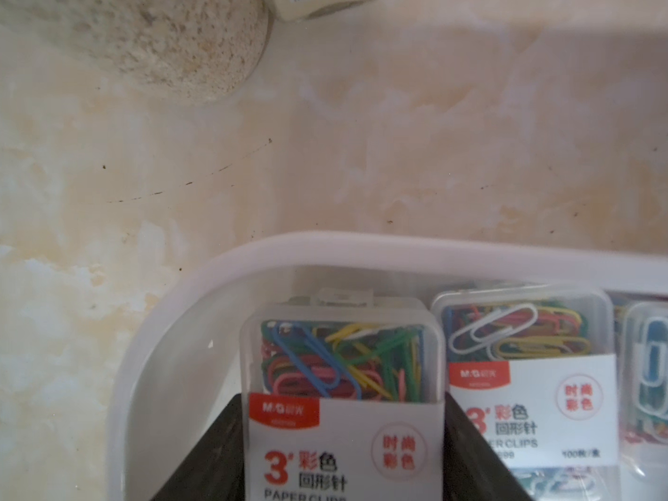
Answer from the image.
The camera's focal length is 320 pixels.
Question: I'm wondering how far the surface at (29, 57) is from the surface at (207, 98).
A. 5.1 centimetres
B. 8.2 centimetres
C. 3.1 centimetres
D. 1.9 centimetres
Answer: B.

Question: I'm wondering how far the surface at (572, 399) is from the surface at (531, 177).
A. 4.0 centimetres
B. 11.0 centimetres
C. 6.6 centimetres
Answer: C.

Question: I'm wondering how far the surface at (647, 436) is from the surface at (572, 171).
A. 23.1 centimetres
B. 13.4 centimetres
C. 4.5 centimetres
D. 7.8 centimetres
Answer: D.

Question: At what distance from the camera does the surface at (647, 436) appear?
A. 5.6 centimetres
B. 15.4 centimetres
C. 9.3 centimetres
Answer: C.

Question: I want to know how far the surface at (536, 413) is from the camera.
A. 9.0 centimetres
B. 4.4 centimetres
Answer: A.

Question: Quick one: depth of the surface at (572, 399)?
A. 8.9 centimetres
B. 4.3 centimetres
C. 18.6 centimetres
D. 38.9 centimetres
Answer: A.

